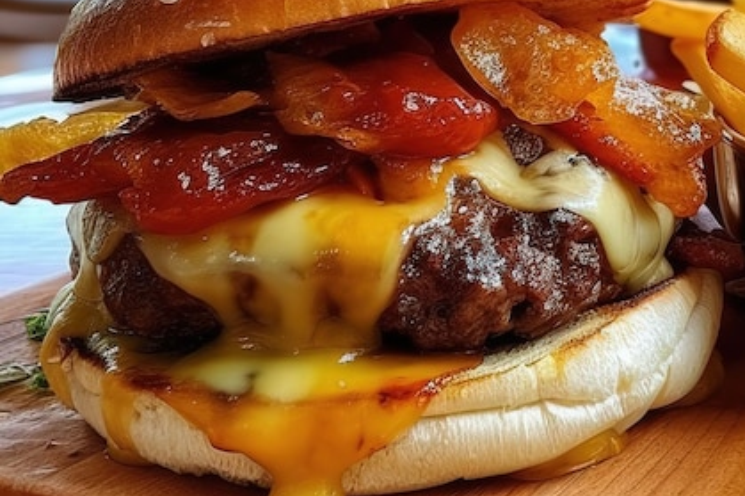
range to the beef patty (cm): 34.4
the bottom bun at (482, 399) maximum length (cm): 11.1
